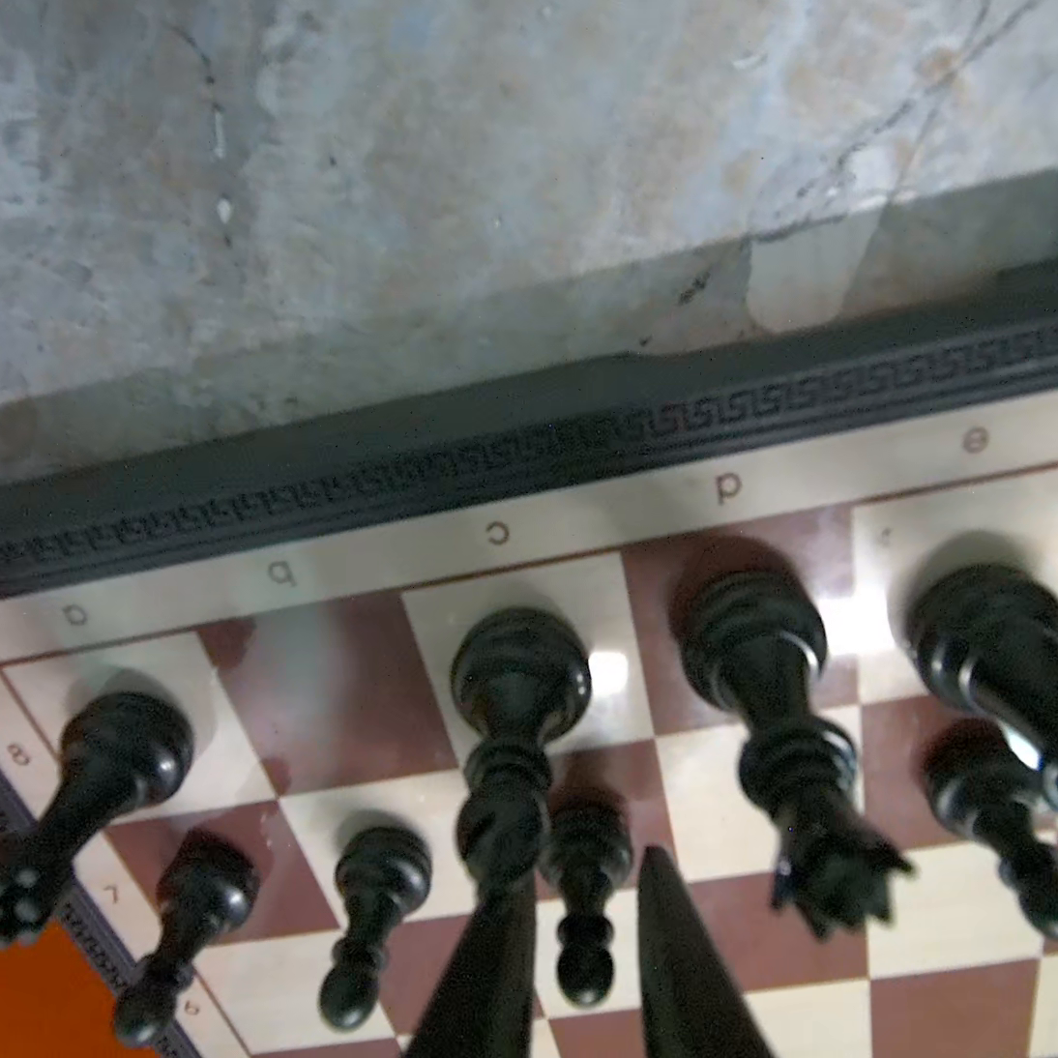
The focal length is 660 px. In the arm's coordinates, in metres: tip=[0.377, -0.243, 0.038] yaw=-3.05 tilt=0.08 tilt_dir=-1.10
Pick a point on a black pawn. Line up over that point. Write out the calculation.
Black pawn: pixel (583, 869)
Spot straight below the gripper: (579, 839)
Gap right in the picture ≈ 0.001 m
Gap up in the picture ≈ -0.004 m
Picture right, in the arm's axes = (cos(yaw), sin(yaw)) = (cos(-3.05), sin(-3.05)) = (-0.996, -0.091)
Picture up, in the arm's axes = (-sin(yaw), cos(yaw)) = (0.091, -0.996)
Move = gap right * picture right + gap up * picture up = 0.001 * (-0.996, -0.091) + (-0.004) * (0.091, -0.996) = (-0.001, 0.004) m
New position = tip + move = (0.377, -0.243) + (-0.001, 0.004) = (0.376, -0.239) m
Length of the move = sqrt((-0.001)^2 + 0.004^2) = 0.004 m
Lined up before moving (within 0.02 m)? 0.004 < 0.02, so yes
